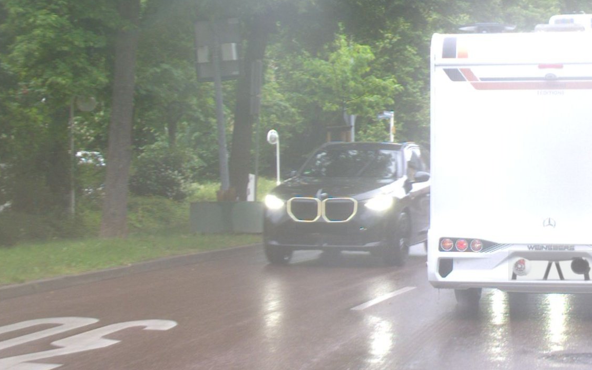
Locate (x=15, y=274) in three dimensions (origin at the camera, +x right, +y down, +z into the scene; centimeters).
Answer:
(-295, 93, 1912)

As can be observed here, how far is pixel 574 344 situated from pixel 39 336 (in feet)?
15.1

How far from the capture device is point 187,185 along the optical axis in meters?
45.7

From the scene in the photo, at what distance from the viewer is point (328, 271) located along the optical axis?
23.1 metres

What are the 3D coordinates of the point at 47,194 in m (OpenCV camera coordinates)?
(-4.71, 0.19, 34.48)

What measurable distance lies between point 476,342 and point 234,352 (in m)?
2.68

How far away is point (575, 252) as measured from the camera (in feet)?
51.4

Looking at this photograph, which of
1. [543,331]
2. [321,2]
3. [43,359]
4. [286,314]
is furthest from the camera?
[321,2]

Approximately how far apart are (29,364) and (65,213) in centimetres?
2268

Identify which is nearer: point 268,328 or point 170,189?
point 268,328

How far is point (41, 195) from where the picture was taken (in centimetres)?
3448

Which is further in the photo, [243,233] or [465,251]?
[243,233]

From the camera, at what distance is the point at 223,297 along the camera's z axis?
18940 mm

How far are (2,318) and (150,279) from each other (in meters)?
5.01

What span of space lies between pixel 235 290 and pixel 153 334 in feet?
15.6

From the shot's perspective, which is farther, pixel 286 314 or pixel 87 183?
pixel 87 183

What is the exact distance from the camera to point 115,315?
16.6m

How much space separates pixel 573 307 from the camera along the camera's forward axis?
1557 cm

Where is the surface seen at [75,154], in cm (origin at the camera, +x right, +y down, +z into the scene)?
(-452, -62, 3725)

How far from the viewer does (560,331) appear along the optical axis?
1564 cm

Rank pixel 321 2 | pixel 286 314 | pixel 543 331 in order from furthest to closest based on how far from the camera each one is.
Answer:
pixel 321 2 → pixel 286 314 → pixel 543 331

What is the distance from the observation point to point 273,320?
1657cm

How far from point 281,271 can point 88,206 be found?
15175 mm
